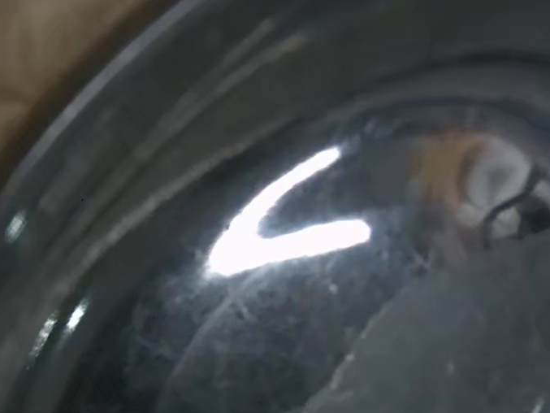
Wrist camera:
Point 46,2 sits 6.3 cm from the camera.
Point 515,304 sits 12.9 cm from the camera.
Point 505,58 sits 10.3 cm from the camera.
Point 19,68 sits 6.2 cm from the camera.
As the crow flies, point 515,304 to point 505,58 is 5.2 cm.
